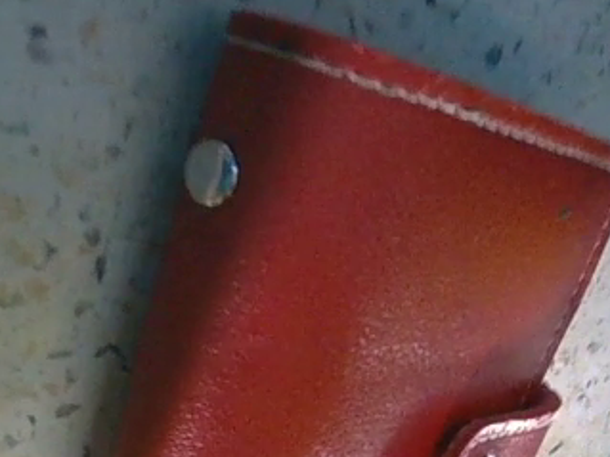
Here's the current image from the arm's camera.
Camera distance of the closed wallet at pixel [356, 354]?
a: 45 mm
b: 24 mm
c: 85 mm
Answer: c
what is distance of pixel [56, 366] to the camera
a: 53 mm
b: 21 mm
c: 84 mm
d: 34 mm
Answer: c
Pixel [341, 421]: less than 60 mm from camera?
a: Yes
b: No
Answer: b
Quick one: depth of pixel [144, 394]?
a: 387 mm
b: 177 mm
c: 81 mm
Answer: c
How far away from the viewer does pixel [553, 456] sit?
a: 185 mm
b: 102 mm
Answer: a
